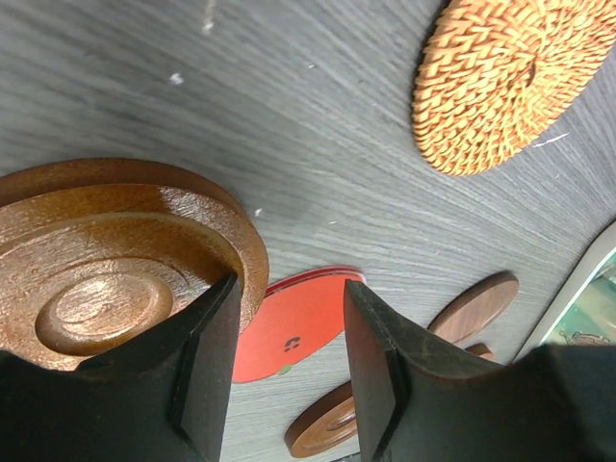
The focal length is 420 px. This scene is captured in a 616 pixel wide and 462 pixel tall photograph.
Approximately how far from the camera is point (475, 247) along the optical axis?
25.5 centimetres

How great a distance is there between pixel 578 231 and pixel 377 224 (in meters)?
0.238

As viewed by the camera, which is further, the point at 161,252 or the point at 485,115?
the point at 485,115

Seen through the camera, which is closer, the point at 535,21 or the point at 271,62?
the point at 271,62

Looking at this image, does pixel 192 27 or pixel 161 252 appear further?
pixel 161 252

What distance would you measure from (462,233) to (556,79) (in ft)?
0.303

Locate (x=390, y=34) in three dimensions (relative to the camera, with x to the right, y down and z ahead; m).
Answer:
(0.024, -0.057, 0.120)

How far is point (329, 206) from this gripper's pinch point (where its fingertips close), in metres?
0.034

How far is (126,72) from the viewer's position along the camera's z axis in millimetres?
93

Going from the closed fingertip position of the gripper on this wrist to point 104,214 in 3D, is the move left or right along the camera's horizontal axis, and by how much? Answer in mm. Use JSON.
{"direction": "left", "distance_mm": 44}

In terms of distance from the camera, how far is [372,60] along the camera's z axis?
12.3cm

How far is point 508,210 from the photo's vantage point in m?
0.243

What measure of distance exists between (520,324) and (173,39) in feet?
1.555

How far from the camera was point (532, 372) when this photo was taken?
0.037 meters

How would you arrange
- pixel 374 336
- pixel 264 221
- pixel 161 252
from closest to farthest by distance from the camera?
pixel 374 336 < pixel 161 252 < pixel 264 221

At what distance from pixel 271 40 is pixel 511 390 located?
0.095 meters

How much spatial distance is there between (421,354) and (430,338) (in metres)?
0.013

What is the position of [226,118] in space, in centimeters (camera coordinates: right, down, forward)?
(-2.2, -3.1, 11.3)

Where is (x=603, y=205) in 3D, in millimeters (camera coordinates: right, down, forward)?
(224, -19, 318)

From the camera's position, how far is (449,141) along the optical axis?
0.528ft

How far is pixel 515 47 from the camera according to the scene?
14.1cm

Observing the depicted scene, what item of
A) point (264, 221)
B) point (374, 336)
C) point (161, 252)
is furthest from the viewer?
point (264, 221)

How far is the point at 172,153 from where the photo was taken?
112 mm

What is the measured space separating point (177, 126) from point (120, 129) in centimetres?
1.4

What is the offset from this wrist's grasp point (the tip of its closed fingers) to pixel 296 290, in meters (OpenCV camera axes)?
(0.002, 0.008, 0.035)

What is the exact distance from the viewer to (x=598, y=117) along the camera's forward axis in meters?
0.219

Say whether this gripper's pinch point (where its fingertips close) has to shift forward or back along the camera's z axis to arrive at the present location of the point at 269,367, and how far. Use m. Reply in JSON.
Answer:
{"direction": "forward", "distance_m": 0.075}
